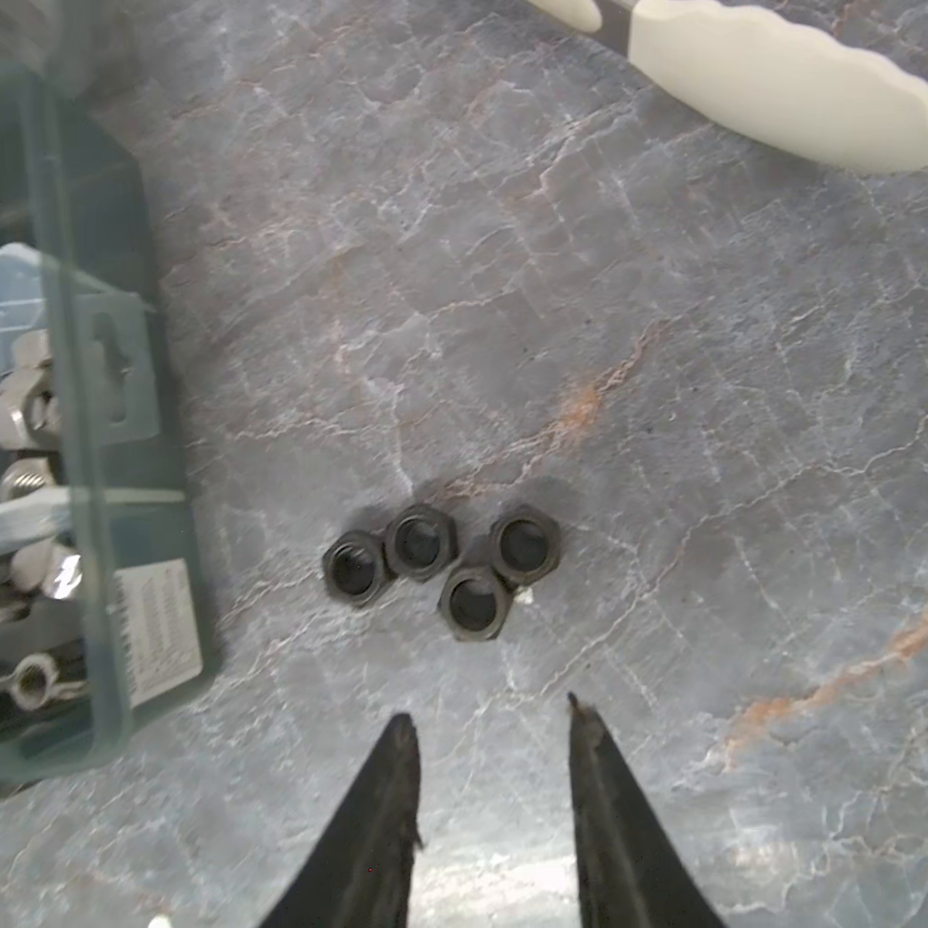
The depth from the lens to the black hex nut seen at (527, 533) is 16 cm.
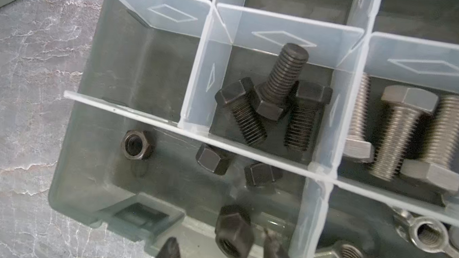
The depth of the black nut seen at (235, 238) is 14 cm.
